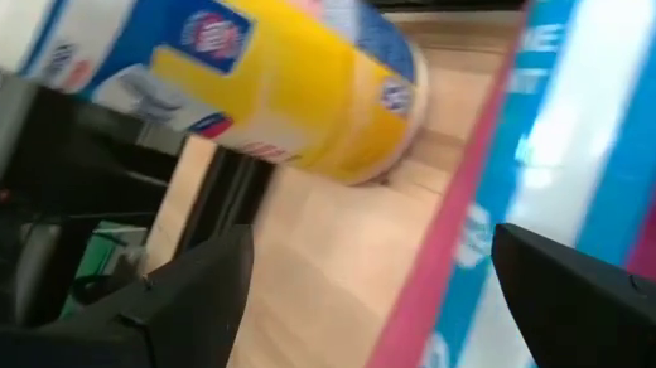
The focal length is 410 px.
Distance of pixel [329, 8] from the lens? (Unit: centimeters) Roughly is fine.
18
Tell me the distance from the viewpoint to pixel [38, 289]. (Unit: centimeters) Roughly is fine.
58
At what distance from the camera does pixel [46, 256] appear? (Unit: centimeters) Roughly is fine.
58
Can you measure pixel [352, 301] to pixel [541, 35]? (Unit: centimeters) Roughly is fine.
18
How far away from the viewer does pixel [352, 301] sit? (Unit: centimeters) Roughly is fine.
25
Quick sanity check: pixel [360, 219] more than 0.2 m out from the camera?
Yes.
